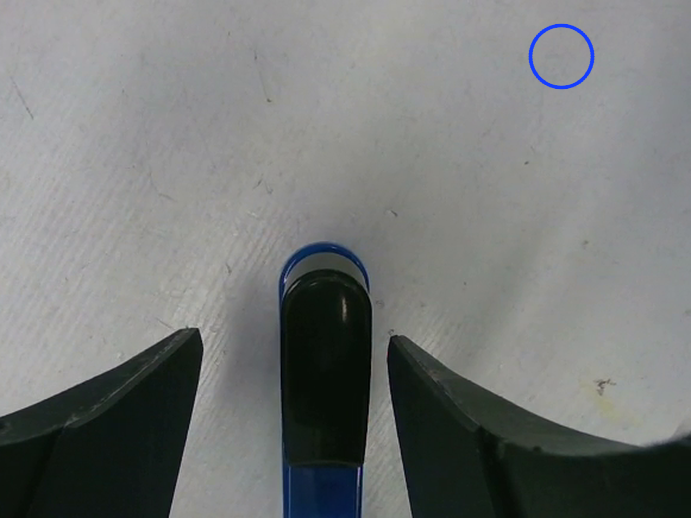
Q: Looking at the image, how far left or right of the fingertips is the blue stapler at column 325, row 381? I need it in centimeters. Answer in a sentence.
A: To line the gripper up with the blue stapler at column 325, row 381, it needs to move 1.0 cm to the right.
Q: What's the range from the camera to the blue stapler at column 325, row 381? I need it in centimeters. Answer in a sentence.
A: The camera is separated from the blue stapler at column 325, row 381 by 13.6 cm.
